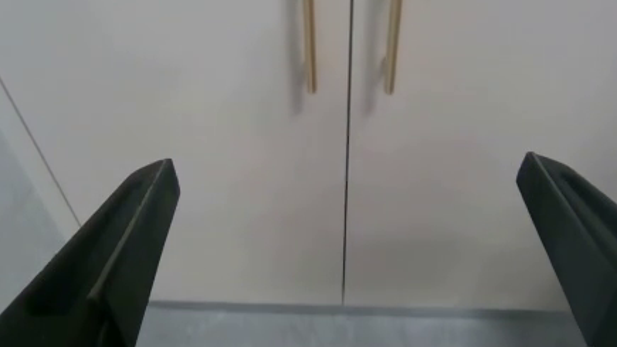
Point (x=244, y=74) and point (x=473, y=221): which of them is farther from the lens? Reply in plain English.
Seen from the camera, of point (x=244, y=74) and point (x=473, y=221) the further one is point (x=473, y=221).
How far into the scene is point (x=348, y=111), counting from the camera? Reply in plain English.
From the viewpoint of this photo, point (x=348, y=111) is 53.3 cm away.
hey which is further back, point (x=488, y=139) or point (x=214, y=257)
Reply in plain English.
In this photo, of point (x=488, y=139) and point (x=214, y=257), the more distant one is point (x=214, y=257).
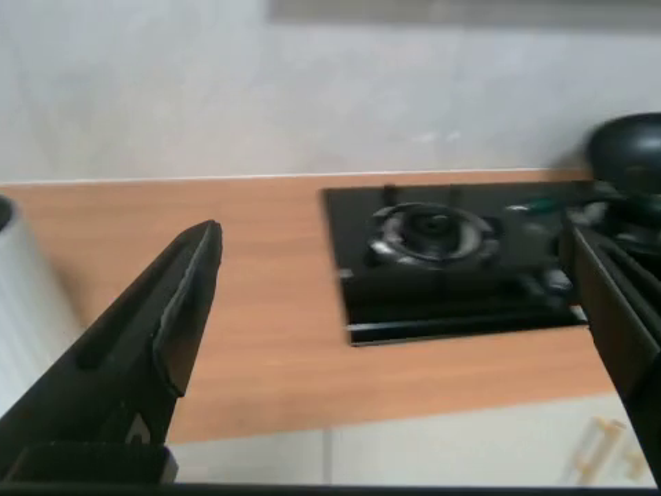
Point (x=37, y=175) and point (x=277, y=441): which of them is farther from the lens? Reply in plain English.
Seen from the camera, of point (x=37, y=175) and point (x=277, y=441) the further one is point (x=37, y=175).
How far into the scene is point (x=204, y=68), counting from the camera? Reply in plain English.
From the viewpoint of this photo, point (x=204, y=68) is 80.6 cm away.
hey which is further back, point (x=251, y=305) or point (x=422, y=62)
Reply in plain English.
In this photo, of point (x=251, y=305) and point (x=422, y=62), the more distant one is point (x=422, y=62).
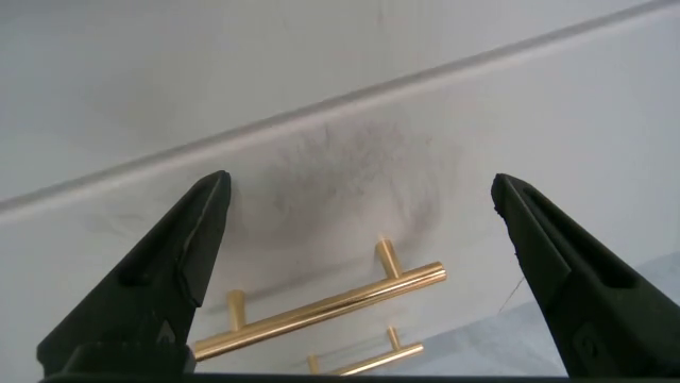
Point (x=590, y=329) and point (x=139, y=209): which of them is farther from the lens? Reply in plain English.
Seen from the camera, of point (x=590, y=329) and point (x=139, y=209) the further one is point (x=139, y=209).
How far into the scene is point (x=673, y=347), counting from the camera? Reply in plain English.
From the viewpoint of this photo, point (x=673, y=347) is 6.2 cm away.
